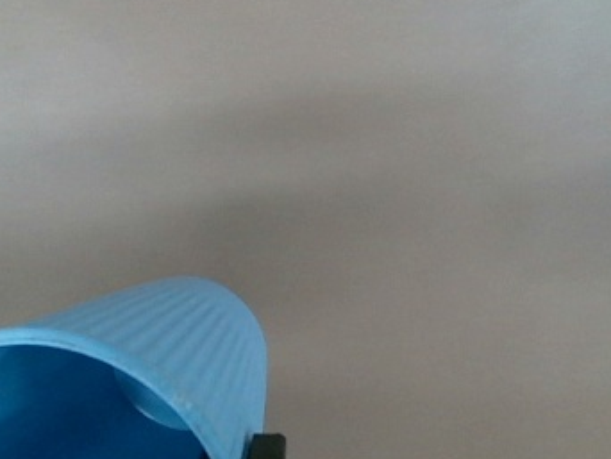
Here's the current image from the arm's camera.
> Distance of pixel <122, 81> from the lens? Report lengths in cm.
43.9
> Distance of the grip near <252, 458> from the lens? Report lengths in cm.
14.6
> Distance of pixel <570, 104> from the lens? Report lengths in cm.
38.7
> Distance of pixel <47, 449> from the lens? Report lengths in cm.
19.4
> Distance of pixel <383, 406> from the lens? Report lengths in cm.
45.5
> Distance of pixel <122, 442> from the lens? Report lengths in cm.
21.8
